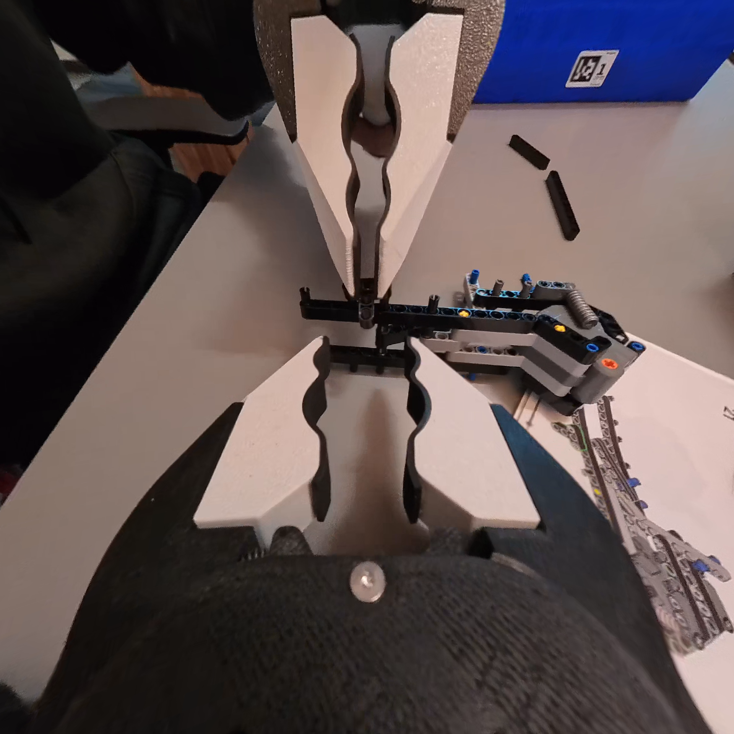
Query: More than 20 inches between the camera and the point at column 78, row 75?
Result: yes
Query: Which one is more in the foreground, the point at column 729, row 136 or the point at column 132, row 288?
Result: That would be the point at column 132, row 288.
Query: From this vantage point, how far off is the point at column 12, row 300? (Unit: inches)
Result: Close to 7.6 inches.
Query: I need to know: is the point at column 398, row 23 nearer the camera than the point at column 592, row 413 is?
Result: yes
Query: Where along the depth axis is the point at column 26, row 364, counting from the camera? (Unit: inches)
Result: About 8.2 inches from the camera.
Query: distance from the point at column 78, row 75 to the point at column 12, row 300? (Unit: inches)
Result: It comes to 62.8 inches.
